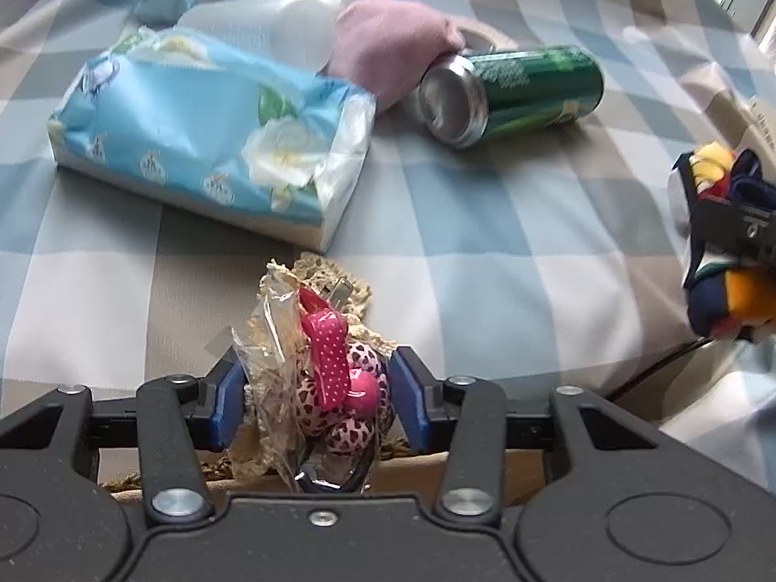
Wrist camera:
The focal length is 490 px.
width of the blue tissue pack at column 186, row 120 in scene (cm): 7.4
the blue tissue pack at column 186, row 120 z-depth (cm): 19.6
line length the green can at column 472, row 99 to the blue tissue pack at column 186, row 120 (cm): 15.0
